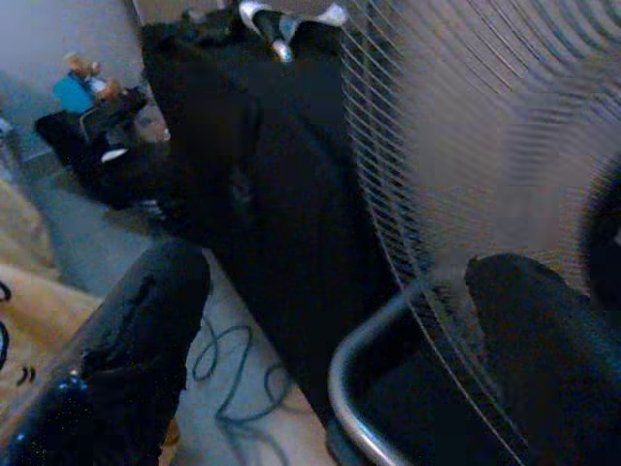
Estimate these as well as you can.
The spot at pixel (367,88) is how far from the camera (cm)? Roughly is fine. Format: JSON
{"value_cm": 23}
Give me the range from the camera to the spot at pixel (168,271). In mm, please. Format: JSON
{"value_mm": 79}
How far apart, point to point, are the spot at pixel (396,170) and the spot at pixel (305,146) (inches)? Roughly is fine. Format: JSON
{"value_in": 5}
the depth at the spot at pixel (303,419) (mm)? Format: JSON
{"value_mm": 749}
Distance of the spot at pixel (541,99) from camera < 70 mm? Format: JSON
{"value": false}
